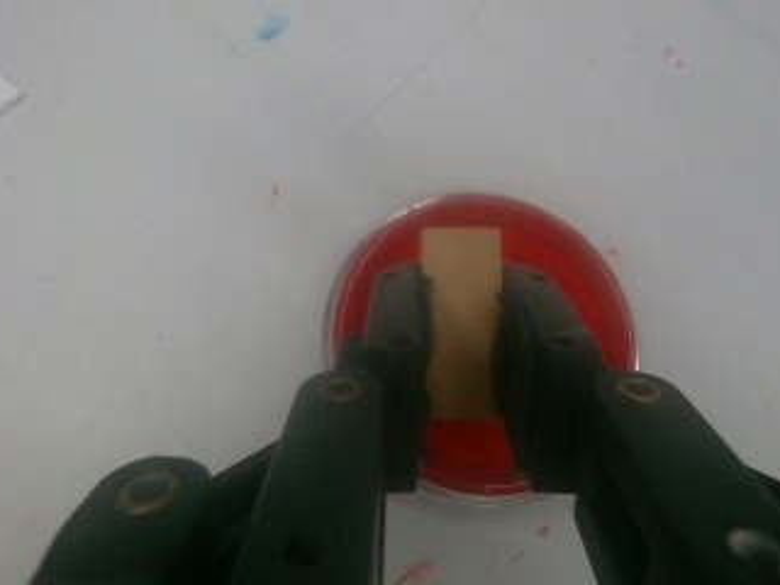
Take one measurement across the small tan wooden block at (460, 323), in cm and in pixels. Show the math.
Physical span ≈ 3.5 cm
Edge pixels: (460, 230), (460, 418)
Apparent span = 418 - 230 = 188 px
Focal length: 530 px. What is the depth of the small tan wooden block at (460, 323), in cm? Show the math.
Depth = focal length · physical span / apparent span = 530 · 3.5 / 188 = 9.9 cm
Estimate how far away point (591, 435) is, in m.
0.072
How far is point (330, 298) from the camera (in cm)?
14.6
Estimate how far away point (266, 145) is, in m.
0.159
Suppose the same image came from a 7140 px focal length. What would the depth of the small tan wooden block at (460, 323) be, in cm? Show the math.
Depth = focal length · physical span / apparent span = 7140 · 3.5 / 188 = 132.9 cm
